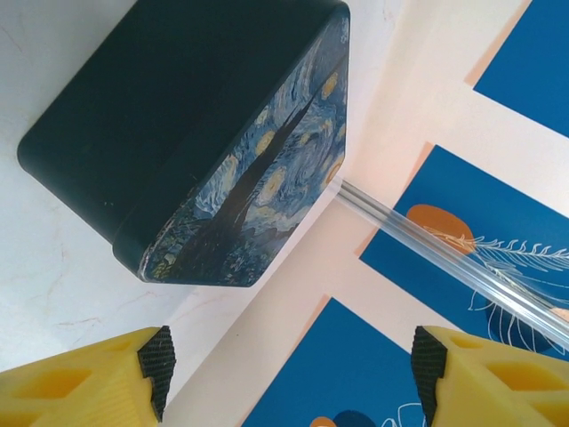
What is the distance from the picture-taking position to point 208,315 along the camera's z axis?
1.650 ft

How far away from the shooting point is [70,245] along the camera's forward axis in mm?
188

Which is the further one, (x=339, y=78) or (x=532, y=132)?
(x=532, y=132)

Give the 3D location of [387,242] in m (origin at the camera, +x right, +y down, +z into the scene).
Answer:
(0.246, 0.071, 0.841)

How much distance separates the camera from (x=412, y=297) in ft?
2.565

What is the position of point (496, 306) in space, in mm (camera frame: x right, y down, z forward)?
(476, 210, 779)

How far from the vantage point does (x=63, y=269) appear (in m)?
0.195

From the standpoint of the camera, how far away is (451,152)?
60.6 centimetres

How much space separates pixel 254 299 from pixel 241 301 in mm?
140

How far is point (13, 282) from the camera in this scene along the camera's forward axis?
17.1 centimetres

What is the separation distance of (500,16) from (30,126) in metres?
0.493

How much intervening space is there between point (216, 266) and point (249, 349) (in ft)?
1.959

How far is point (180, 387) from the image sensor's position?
2.031 feet

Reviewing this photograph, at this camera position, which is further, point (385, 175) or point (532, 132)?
point (385, 175)

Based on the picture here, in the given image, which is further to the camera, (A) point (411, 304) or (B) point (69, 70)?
(A) point (411, 304)

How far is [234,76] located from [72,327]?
0.211 metres

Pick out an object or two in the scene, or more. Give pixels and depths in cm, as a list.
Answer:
- counter [53, 285]: 19.5 cm

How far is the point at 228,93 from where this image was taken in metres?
0.122
